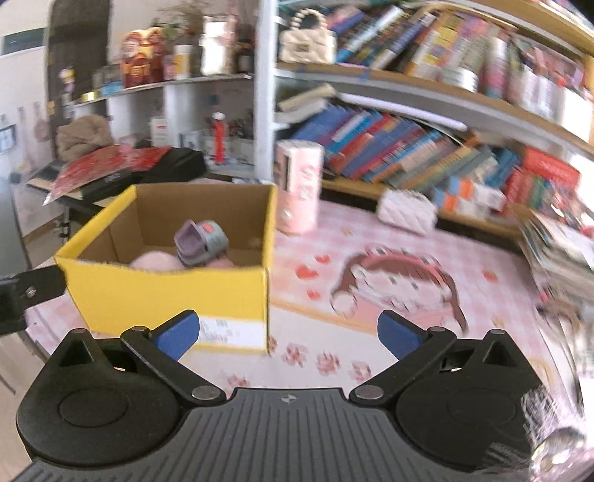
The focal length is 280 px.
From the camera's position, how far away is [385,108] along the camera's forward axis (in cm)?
56.0

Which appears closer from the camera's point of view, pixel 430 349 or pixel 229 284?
pixel 430 349

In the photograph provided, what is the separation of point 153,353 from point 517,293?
561 millimetres

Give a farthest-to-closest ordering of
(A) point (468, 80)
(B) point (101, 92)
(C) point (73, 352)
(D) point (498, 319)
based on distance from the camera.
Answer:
(B) point (101, 92), (A) point (468, 80), (D) point (498, 319), (C) point (73, 352)

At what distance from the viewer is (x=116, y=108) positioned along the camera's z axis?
925 millimetres

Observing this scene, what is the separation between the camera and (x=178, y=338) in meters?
0.10

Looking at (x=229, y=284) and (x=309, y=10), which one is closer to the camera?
(x=229, y=284)

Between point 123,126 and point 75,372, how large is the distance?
1.30 meters

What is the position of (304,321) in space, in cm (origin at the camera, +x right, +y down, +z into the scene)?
(2.1, 9.2, 33.2)

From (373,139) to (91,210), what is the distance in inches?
30.05

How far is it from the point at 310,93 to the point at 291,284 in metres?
0.49

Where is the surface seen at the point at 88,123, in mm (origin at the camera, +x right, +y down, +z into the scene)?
(-873, -538, 891)

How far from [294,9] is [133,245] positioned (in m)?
0.65

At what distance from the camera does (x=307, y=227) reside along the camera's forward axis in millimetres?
512

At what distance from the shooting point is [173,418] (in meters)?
0.04

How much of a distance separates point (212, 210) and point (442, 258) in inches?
16.62

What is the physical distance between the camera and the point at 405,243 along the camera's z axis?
0.51 m

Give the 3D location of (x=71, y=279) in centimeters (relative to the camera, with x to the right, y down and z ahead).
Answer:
(-23.3, 3.5, 23.1)

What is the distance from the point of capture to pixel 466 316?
33.8cm

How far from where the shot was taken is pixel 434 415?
1.75 inches

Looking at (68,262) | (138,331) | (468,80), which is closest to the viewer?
(138,331)

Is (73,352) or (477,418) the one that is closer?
(477,418)

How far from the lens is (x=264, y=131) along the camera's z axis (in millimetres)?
643
